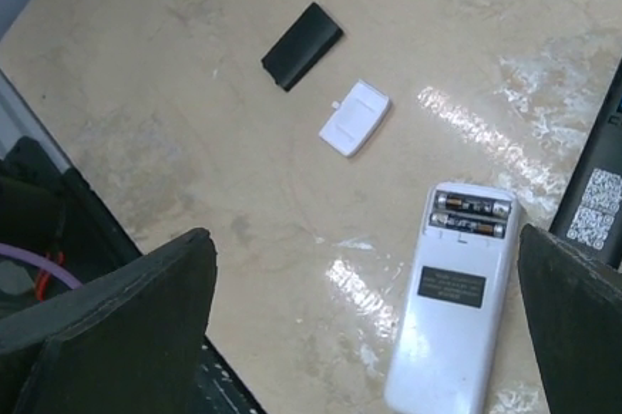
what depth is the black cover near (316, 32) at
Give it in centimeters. 41.0 centimeters
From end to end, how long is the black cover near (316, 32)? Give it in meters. 0.060 meters
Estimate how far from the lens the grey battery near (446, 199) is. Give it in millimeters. 329 millimeters
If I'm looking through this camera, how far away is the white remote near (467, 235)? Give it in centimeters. 31.8 centimeters
